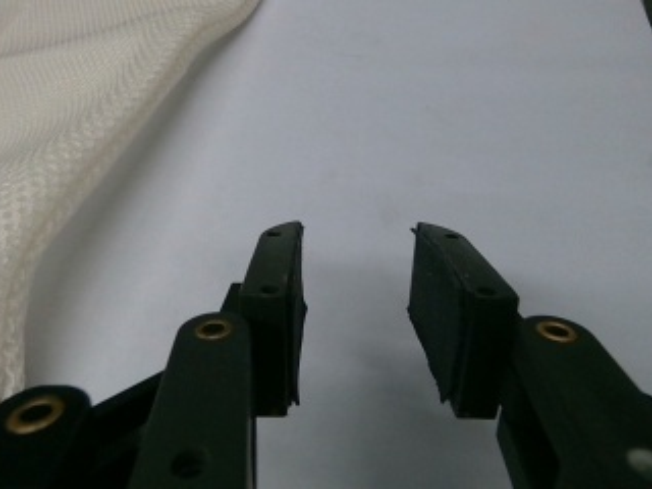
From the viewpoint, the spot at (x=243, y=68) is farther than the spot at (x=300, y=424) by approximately 10.3 cm.
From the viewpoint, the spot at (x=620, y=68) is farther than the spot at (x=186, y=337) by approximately 11.3 cm.
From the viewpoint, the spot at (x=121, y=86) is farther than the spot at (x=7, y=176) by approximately 4.2 cm.
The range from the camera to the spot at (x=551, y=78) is 18.8 cm.
